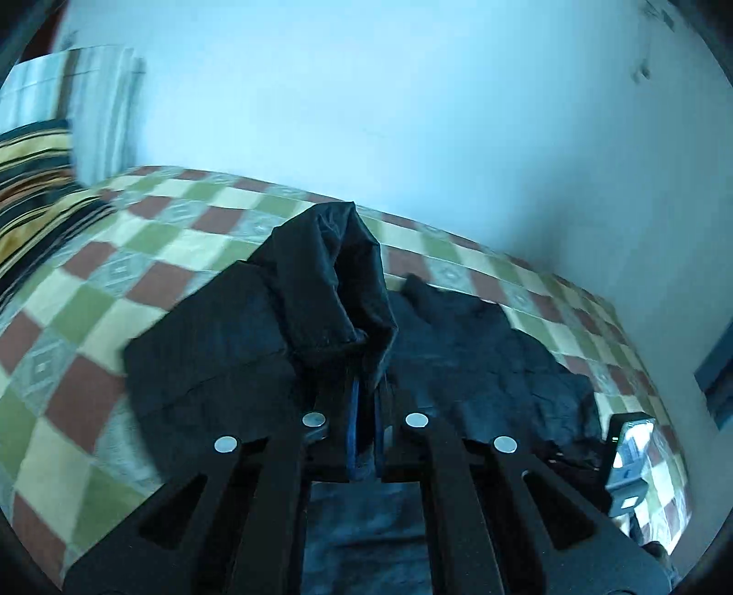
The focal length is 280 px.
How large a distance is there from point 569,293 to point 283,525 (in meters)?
0.938

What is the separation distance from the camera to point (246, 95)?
58.4cm

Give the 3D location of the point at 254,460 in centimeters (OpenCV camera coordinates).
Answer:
(-3.0, 4.4, 6.2)

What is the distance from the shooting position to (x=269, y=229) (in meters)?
0.529

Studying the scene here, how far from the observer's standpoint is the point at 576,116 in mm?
566

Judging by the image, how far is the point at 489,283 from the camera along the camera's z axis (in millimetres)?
598

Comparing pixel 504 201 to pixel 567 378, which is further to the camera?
pixel 504 201

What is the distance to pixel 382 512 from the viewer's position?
0.181 metres

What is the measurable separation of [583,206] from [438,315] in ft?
2.560

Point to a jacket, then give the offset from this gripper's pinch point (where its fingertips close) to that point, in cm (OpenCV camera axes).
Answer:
(481,357), offset (16.8, 5.3, 24.7)

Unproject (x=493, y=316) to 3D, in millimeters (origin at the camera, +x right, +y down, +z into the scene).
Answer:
(221, 35, 454)

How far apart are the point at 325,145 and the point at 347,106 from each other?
0.126 m

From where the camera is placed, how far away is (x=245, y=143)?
0.671 meters

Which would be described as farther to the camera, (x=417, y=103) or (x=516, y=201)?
(x=516, y=201)

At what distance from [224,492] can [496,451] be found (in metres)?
0.069

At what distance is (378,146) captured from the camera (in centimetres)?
67.8

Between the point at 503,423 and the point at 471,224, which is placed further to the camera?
the point at 471,224

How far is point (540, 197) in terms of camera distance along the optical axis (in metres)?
0.736
